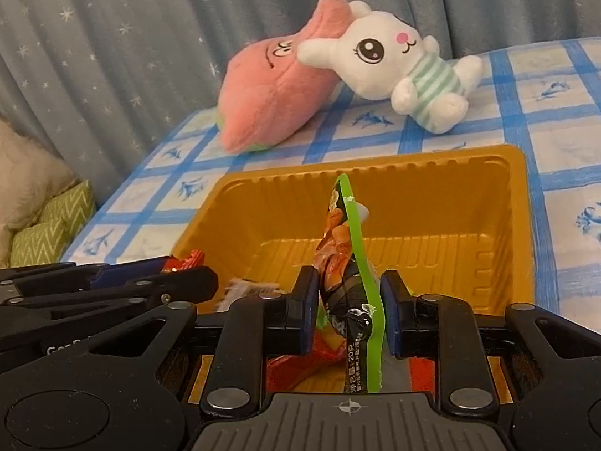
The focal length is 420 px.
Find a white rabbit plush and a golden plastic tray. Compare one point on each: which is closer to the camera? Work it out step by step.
White rabbit plush: pixel (405, 68), depth ≈ 41.4 cm
Golden plastic tray: pixel (516, 216), depth ≈ 23.1 cm
Depths: 23.1 < 41.4
Closer: golden plastic tray
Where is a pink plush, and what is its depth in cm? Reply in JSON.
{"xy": [267, 89], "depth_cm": 47.5}
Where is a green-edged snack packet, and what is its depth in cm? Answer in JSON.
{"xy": [344, 239], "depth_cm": 14.6}
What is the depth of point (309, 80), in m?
0.477
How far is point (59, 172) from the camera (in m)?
1.025
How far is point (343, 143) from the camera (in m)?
0.500
